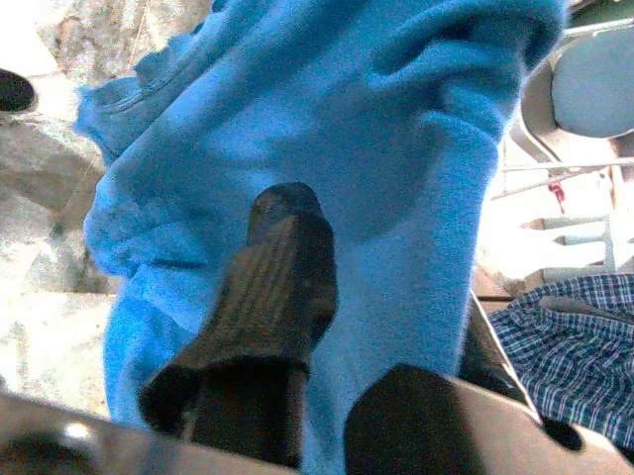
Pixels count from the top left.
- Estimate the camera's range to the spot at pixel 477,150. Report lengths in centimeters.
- 6.7 cm
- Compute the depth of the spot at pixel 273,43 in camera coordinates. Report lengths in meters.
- 0.103 m
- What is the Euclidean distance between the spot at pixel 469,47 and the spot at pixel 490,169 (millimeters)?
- 22 mm
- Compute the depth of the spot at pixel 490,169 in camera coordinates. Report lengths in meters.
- 0.067 m
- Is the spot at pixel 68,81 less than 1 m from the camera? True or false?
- true
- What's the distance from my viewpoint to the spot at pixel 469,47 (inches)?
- 2.7 in
